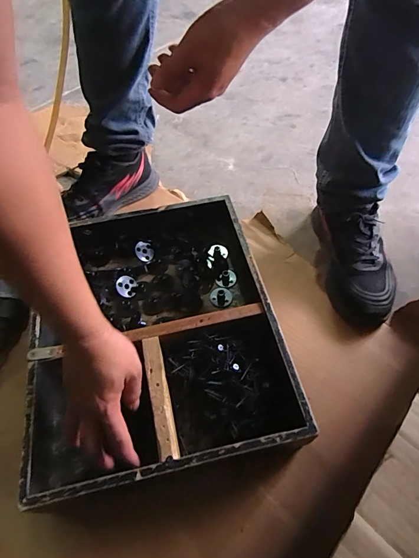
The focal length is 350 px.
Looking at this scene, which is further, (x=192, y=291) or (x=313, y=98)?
(x=313, y=98)

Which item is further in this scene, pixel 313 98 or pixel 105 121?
pixel 313 98

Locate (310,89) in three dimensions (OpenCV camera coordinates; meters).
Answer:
(0.278, -0.523, 0.966)

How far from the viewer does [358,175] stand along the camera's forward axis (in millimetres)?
519

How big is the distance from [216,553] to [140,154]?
636 mm

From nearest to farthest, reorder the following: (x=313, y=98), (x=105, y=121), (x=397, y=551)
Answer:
(x=397, y=551) → (x=105, y=121) → (x=313, y=98)

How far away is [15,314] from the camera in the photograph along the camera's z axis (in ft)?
1.79

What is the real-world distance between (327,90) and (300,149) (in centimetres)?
27.0

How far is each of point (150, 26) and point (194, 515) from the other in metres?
0.67

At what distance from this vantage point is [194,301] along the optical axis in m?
0.56

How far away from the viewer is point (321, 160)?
56.5 cm

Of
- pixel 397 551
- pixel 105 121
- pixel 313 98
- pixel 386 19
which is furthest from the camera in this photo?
pixel 313 98

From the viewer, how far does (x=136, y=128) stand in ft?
2.00

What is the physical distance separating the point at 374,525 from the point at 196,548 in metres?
0.21

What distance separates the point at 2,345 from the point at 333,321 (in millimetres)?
517

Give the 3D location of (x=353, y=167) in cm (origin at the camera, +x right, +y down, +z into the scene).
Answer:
(21.3, -16.4, 51.5)

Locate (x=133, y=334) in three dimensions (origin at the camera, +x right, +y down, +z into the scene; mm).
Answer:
(-103, 74, 469)

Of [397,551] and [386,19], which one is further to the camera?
[386,19]

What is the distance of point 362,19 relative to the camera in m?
0.41

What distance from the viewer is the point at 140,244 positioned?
606 mm

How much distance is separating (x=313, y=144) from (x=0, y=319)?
28.99 inches

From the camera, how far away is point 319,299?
58.3 cm

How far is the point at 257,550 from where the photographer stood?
396 mm
